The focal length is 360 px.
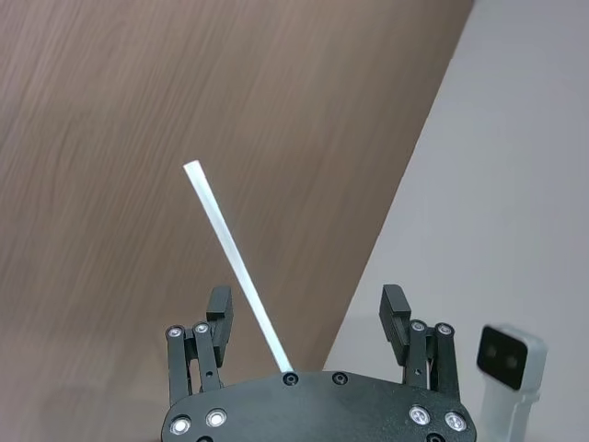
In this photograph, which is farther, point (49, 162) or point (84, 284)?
point (84, 284)

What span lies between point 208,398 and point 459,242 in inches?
27.89

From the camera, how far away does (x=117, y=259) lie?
368 millimetres

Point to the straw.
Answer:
[229, 249]

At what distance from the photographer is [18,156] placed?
27.4 centimetres

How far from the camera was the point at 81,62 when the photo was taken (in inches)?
11.09

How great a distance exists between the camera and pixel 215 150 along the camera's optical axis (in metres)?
0.413

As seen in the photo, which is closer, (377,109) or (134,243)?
(134,243)

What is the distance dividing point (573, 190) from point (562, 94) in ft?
0.585

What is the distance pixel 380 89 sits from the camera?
62.1 cm

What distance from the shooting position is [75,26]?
271 millimetres

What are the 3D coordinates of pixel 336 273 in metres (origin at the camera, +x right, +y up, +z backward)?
(0.086, -0.103, -0.732)

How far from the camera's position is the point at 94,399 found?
0.406 m

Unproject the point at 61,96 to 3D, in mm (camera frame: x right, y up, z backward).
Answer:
(-182, 99, -280)

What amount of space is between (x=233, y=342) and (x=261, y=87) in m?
0.373

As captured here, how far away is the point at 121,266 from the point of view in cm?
37.4

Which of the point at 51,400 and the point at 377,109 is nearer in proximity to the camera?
the point at 51,400

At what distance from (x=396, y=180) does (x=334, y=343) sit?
39.7 cm
